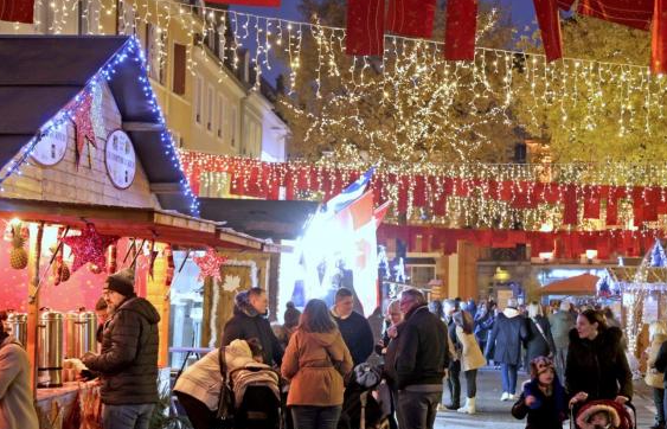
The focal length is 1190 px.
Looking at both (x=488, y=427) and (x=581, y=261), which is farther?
(x=581, y=261)

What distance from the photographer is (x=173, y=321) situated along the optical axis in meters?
21.9

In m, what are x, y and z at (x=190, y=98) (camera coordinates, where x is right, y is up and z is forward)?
(-4.43, 3.57, 36.86)

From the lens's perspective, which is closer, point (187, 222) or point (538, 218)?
point (187, 222)

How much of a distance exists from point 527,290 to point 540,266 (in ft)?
6.99

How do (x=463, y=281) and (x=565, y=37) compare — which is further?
(x=463, y=281)

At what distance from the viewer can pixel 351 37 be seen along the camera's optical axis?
12.2m

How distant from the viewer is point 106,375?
971 centimetres

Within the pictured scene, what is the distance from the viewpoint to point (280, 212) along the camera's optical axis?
22.1m

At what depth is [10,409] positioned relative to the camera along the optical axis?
8.45m

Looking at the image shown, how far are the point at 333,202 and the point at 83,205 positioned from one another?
9289 mm

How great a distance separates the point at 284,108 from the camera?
46092 mm

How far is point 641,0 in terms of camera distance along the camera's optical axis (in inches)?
481

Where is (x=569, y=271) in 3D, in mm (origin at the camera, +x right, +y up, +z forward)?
(14399, -3509, 72854)

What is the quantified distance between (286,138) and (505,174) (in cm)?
2061

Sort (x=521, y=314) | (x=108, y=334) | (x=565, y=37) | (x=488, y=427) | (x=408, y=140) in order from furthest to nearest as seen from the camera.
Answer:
(x=408, y=140) > (x=565, y=37) > (x=521, y=314) > (x=488, y=427) > (x=108, y=334)

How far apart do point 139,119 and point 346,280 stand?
453cm

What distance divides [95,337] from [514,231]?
34707 mm

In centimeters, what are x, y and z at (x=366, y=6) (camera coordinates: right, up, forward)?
(33, 210, 1202)

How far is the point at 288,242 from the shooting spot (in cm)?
2773

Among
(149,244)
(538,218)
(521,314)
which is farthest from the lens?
(538,218)

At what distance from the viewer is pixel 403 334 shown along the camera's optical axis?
38.6 ft

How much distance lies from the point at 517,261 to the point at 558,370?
4957 centimetres
